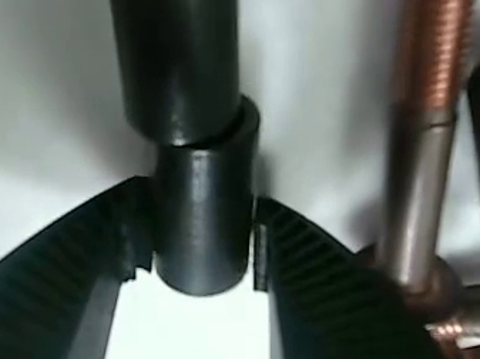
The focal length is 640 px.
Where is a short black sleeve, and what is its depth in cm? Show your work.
Location: (207, 195)
Opposite edges: (154, 192), (252, 199)
Size in pixels = √((252 − 154)² + (199 − 192)²) = 98 px
Real size ≈ 1.8 cm
Depth = focal length × real size ÷ size in pixels = 640 × 1.8 ÷ 98 = 11.8 cm
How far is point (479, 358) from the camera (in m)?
0.14
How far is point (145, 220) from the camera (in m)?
0.12
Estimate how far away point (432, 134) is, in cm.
11.2
